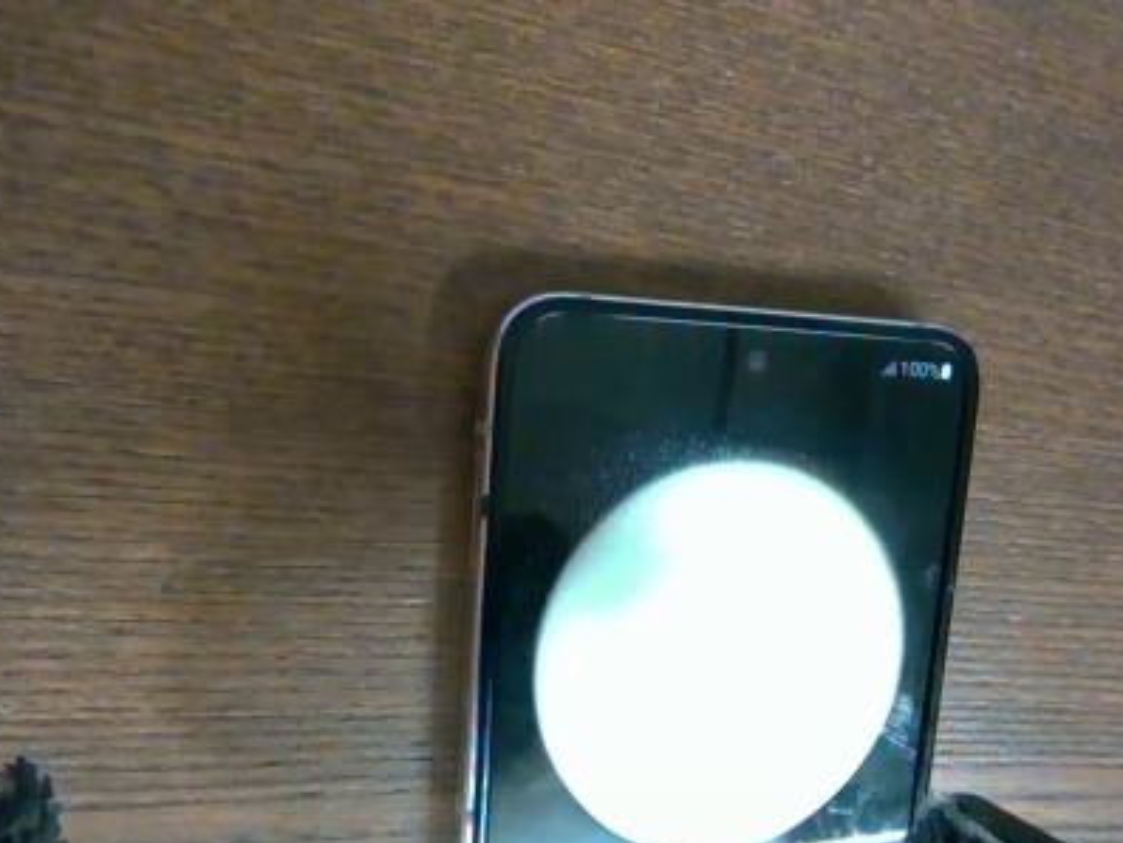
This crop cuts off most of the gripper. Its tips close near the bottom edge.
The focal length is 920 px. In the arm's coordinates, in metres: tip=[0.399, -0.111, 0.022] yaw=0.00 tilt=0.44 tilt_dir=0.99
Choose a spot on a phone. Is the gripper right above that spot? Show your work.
Phone: pixel (731, 442)
Going straight down, the gripper lands at: (436, 735)
Offset right in the image ≈ 0.039 m
Offset up in the image ≈ 0.040 m
Image right, in the arm's axes = (cos(yaw), sin(yaw)) = (cos(0.00), sin(0.00)) = (1.000, 0.000)
Image up, in the arm's axes = (-sin(yaw), cos(yaw)) = (0.000, 1.000)
Move = offset right × image right + offset up × image up = 0.039 × (1.000, 0.000) + 0.040 × (0.000, 1.000) = (0.039, 0.040) m
Goal = tip + move = (0.399, -0.111) + (0.039, 0.040) = (0.438, -0.071) m
Distance to move = √(0.039² + 0.040²) = 0.056 m
Lined up (within 0.02 m)? 0.056 ≥ 0.02, so no
